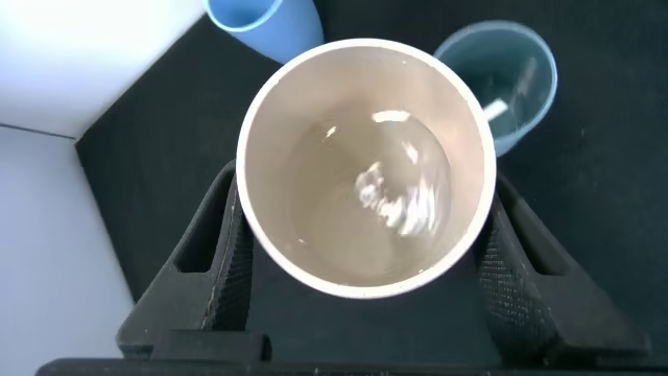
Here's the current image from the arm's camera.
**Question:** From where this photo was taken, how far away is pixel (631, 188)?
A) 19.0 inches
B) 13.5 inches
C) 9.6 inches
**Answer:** C

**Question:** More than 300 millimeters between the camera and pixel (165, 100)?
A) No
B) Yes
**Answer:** B

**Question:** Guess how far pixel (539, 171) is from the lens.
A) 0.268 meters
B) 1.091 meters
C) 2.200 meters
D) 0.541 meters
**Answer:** A

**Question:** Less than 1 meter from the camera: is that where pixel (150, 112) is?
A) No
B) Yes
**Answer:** B

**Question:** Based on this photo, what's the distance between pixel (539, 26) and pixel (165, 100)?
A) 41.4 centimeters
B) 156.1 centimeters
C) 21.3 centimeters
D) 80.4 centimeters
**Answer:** A

